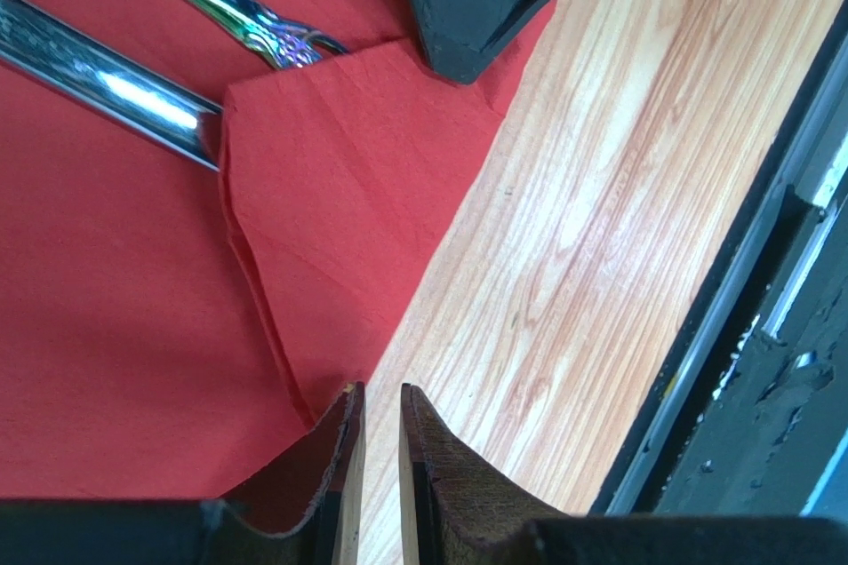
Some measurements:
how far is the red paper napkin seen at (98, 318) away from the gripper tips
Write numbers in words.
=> Seventy-one millimetres
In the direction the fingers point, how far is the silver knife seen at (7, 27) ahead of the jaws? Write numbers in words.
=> Thirty-two millimetres
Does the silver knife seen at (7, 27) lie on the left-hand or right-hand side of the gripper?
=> Left
